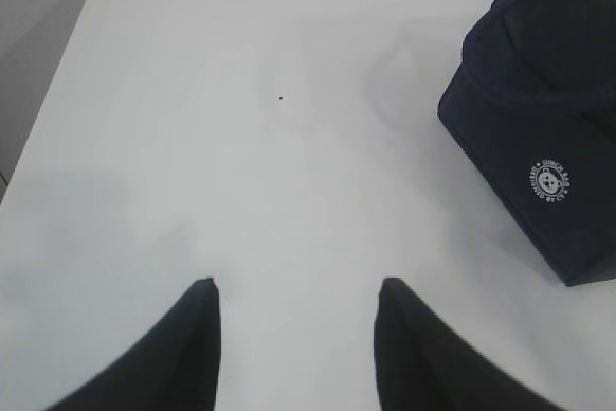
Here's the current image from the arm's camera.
The camera sees the bag @ <554, 101> at a depth of 34.2cm.
Relative to the end effector, the bag @ <554, 101> falls on the right.
